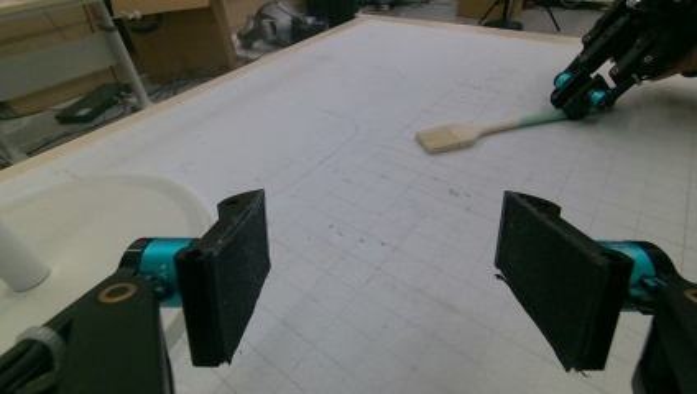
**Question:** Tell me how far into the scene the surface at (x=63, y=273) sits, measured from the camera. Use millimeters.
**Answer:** In camera coordinates, the surface at (x=63, y=273) has a depth of 214 millimeters.

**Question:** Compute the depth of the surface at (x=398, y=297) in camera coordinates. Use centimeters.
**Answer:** Relative to the camera, the surface at (x=398, y=297) sits at a depth of 19.9 centimeters.

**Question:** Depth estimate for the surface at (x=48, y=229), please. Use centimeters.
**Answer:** The depth of the surface at (x=48, y=229) is 24.5 centimeters.

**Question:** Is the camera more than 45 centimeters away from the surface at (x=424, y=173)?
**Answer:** Nope

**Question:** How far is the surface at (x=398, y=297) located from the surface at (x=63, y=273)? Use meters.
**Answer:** The straight-line distance between the surface at (x=398, y=297) and the surface at (x=63, y=273) is 0.201 meters.

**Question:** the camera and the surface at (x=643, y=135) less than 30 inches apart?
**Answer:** Yep

